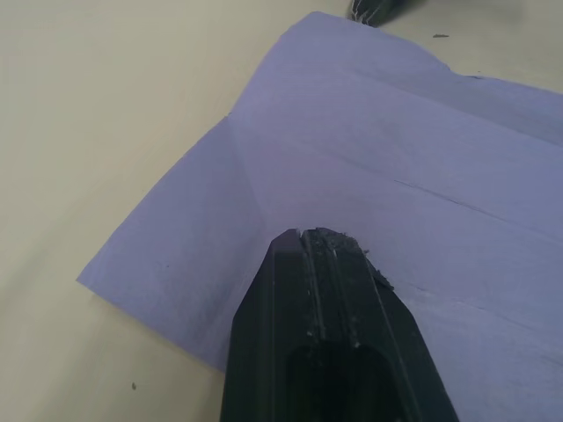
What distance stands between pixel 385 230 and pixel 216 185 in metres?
0.051

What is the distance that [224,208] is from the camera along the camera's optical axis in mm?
96

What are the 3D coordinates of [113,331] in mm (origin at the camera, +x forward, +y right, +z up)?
(79, -39, -28)

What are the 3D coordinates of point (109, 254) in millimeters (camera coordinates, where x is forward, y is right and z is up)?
(82, -41, -11)

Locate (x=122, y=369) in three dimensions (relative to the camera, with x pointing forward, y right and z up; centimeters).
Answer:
(7.7, -3.6, -3.6)

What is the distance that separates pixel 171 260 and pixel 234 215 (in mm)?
21

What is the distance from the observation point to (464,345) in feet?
0.282

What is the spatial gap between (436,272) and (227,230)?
0.188ft

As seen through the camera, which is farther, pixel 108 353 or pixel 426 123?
pixel 426 123

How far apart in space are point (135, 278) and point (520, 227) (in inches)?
4.24

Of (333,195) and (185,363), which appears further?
(333,195)

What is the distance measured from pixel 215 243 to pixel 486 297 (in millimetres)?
72

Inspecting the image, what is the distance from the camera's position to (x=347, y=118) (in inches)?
4.65

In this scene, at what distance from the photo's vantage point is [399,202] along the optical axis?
0.107 meters

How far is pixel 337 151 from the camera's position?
0.374 ft

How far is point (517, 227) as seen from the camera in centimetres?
10.2

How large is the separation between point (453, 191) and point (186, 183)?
0.269ft

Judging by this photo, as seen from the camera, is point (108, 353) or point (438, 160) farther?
point (438, 160)

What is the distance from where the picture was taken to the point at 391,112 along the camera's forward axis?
0.390 feet

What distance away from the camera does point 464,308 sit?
0.292 feet

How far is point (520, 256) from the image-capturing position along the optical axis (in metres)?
0.095
